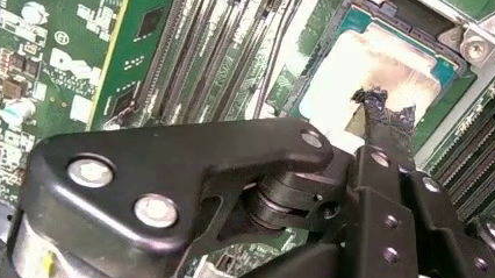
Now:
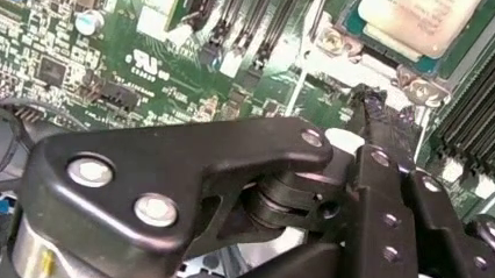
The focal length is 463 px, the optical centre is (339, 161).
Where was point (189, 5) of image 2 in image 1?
[113, 109]
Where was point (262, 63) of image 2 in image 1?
hidden
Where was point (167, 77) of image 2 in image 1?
hidden
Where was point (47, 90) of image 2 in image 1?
out of view
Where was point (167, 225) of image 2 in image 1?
on the gripper
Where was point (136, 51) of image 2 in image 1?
hidden
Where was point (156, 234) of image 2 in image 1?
on the gripper
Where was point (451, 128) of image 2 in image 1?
hidden
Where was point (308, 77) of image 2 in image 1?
hidden
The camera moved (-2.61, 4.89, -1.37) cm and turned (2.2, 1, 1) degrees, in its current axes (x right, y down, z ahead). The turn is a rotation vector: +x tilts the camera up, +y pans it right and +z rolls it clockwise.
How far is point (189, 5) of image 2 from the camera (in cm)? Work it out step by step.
In image 1: (113, 109)
Lens distortion: small
Without the rotation = (113, 109) rotated by (-2.2, -1, -1) degrees = (103, 131)
Parallax in y = 131 - 5 = 126 px
Pixels from centre = 131 - 161 = -30 px
Depth = (focal length × move down - pixels from centre × move ahead) / parallax = (463 × 4.89 - (-30) × (-1.37)) / 126 = (2264.07 - 41.1) / 126 = 2222.97 / 126 = 17.6 cm
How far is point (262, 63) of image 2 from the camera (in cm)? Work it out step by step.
In image 1: hidden, so can't triangulate
Estimated depth ≈ 20.7 cm
